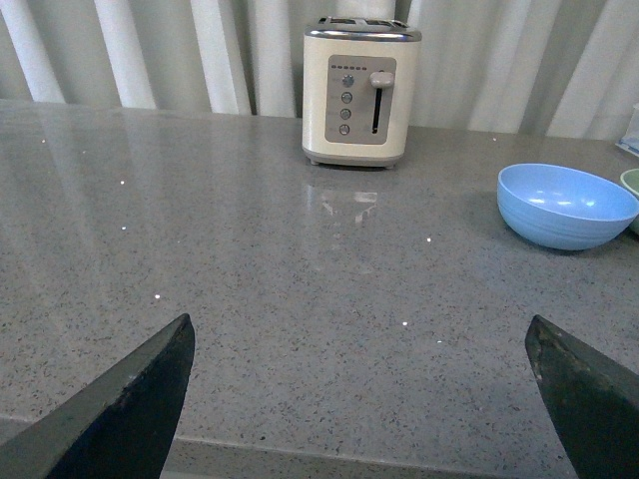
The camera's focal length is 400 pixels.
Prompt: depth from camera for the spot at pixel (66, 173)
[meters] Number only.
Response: 0.566

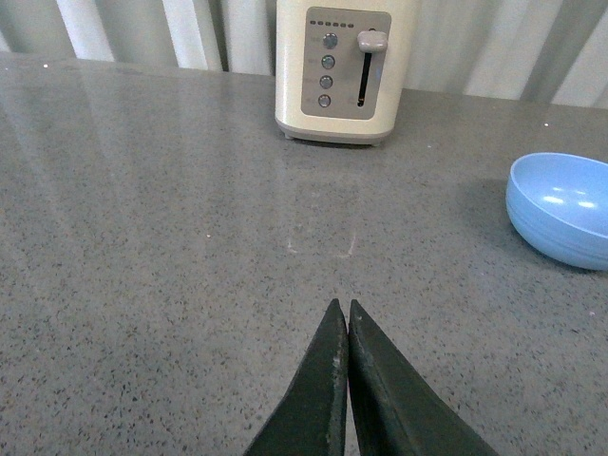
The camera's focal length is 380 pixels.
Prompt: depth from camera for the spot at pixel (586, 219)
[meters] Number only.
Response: 0.379

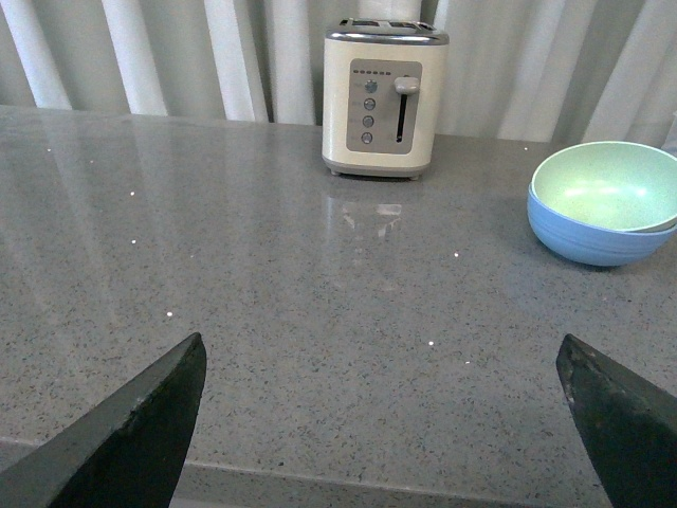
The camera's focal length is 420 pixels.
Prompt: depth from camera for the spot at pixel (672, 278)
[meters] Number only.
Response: 0.412

